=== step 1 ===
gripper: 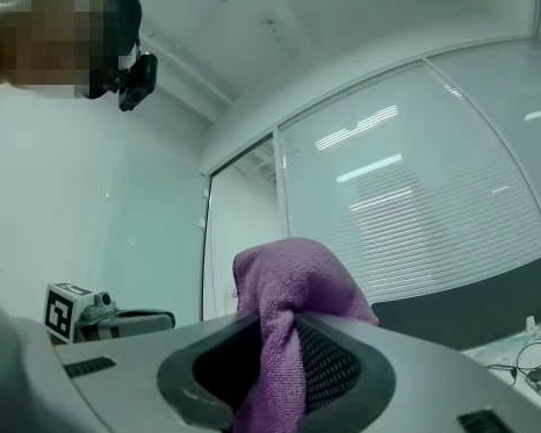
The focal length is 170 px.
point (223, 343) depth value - 0.07 meters
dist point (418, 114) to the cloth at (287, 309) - 1.19 meters
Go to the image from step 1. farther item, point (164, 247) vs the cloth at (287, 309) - point (164, 247)
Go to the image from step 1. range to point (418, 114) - 0.71 meters
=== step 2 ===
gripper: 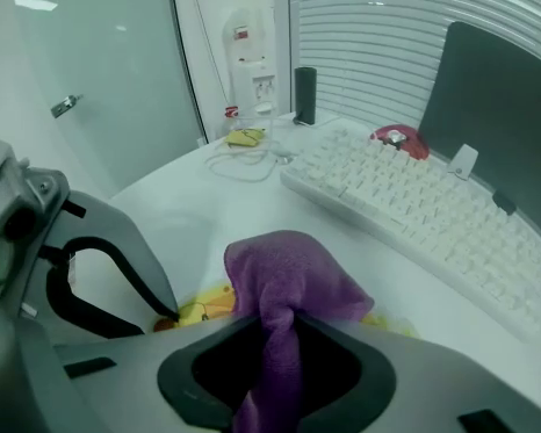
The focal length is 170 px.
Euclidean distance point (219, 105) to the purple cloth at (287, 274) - 1.55 meters
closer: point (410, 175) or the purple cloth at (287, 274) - the purple cloth at (287, 274)
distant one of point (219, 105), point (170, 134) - point (219, 105)
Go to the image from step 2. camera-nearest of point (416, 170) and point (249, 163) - point (416, 170)
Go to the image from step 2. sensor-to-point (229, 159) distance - 0.28 meters
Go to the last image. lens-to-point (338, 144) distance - 0.22 meters
